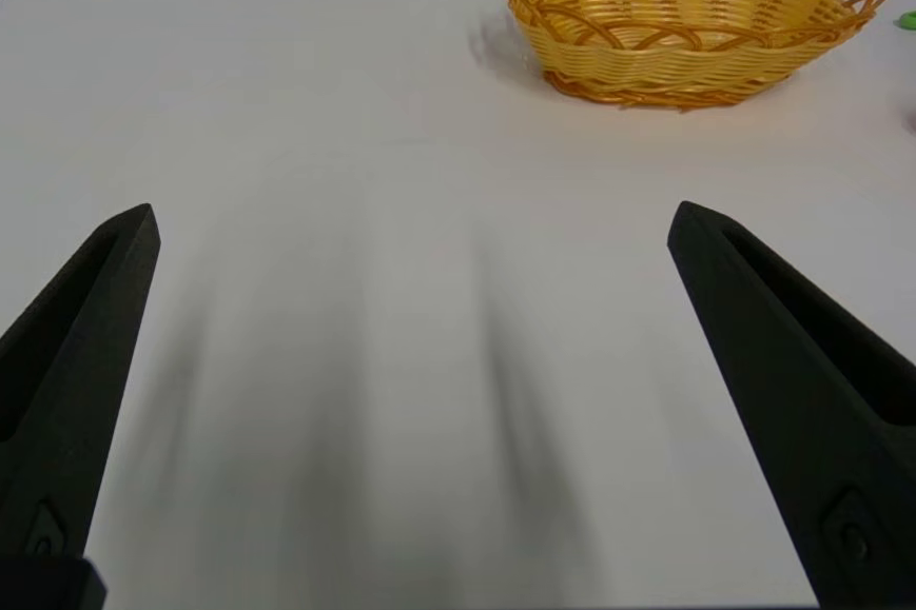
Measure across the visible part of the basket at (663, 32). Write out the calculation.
Physical size ≈ 16.1 cm
Edge pixels: (518, 22), (868, 22)
Apparent size = 868 − 518 = 350 px
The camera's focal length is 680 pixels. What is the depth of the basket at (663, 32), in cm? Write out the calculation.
Depth = focal length × physical size / apparent size = 680 × 16.1 / 350 = 31.3 cm
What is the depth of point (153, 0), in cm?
45.3
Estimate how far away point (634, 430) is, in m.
0.203
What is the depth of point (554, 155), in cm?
31.1
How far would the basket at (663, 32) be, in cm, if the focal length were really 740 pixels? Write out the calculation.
Depth = focal length × physical size / apparent size = 740 × 16.1 / 350 = 34.0 cm
